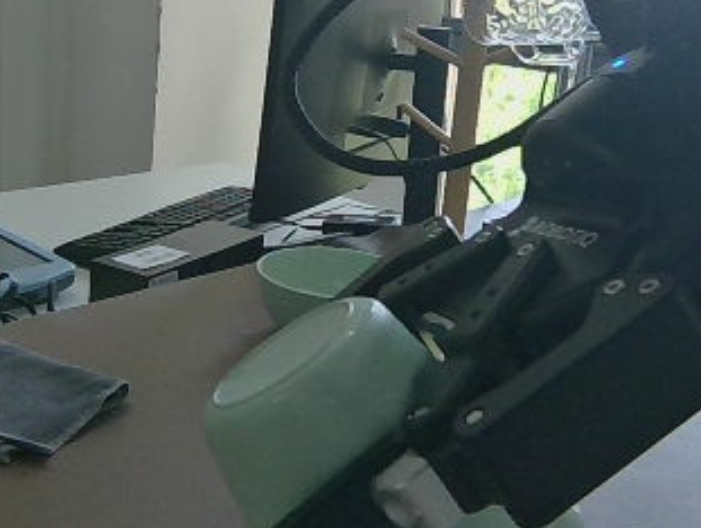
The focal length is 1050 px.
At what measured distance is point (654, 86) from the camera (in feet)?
0.924

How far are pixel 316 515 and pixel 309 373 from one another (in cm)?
3.4

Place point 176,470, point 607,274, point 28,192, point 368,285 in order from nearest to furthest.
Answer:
1. point 607,274
2. point 368,285
3. point 176,470
4. point 28,192

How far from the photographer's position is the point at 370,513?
258mm

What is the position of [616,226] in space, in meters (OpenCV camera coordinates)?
(0.069, -0.010, 0.277)

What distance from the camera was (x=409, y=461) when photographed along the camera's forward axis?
0.830 ft

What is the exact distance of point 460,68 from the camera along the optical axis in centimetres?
99.7

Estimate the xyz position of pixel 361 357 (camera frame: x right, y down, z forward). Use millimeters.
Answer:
(3, 24, 269)

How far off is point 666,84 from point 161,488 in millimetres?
439

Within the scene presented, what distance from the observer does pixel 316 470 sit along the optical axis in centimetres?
26.6

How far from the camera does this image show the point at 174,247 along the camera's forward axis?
121.8cm

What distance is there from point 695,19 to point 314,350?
0.133m

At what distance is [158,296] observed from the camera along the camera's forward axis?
37.14 inches

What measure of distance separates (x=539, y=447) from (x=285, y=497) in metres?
0.067

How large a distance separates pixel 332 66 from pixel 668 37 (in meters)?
0.897

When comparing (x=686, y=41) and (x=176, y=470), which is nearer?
(x=686, y=41)

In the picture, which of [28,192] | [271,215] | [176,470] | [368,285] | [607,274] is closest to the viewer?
[607,274]

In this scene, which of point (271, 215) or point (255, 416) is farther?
point (271, 215)

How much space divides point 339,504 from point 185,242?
100.7cm

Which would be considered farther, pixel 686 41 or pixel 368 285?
pixel 368 285

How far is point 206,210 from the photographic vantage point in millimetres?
1527

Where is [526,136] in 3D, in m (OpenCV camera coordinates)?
(0.052, -0.037, 0.308)

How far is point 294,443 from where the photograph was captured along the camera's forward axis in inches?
10.48
